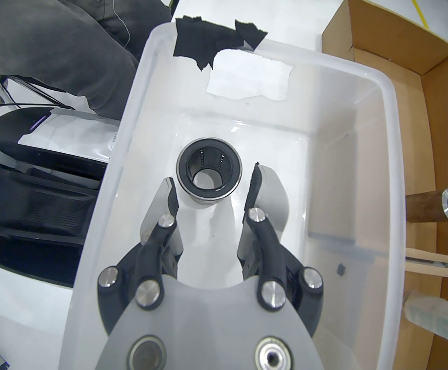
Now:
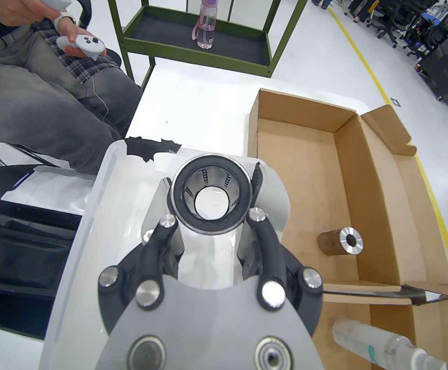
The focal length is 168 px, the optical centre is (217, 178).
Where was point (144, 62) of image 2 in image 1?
out of view
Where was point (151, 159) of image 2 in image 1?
[209, 64]
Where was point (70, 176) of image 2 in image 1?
[90, 120]
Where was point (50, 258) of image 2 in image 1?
[75, 206]
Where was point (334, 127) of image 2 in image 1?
[424, 67]
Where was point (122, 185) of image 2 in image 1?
[159, 116]
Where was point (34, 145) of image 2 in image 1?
[46, 76]
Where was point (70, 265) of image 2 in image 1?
[105, 205]
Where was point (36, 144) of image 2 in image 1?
[49, 75]
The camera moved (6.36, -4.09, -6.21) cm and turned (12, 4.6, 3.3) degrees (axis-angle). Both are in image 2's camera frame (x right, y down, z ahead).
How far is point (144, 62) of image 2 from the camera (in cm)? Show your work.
In image 1: out of view, so can't triangulate
Estimated depth: about 126.0 cm
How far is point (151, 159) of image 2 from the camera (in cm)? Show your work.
In image 1: (209, 64)
Lens distortion: small
Without the rotation = (209, 64) rotated by (-12, -4.6, -3.3) degrees = (192, 110)
Parallax in y = 110 - 159 = -49 px
Pixels from centre = 110 - 178 = -68 px
Depth = (focal length * move down - pixels from centre * move ahead) / parallax = (168 * (-4.09) - (-68) * (-6.21)) / (-49) = (-687.12 - 422.28) / (-49) = -1109.4 / (-49) = 22.6 cm
